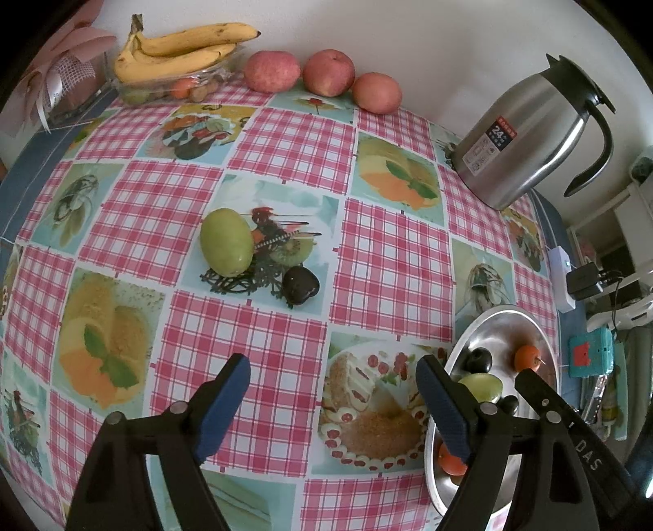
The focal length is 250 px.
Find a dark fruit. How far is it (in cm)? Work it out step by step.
Pixel: (300, 286)
Edges: (282, 294), (315, 275)
Size in the image = √((315 − 282)² + (294 − 275)²) = 38 px
Actual size ≈ 2.7 cm
Depth = focal length × actual size ÷ size in the image = 250 × 2.7 ÷ 38 = 17.8 cm
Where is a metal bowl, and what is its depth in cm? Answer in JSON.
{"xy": [543, 338], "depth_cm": 21.4}
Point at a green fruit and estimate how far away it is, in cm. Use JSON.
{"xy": [225, 241], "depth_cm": 15.2}
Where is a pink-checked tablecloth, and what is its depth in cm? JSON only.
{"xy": [280, 139], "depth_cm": 23.2}
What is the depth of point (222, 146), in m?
0.213
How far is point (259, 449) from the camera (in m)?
0.145
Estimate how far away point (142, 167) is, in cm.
18.3
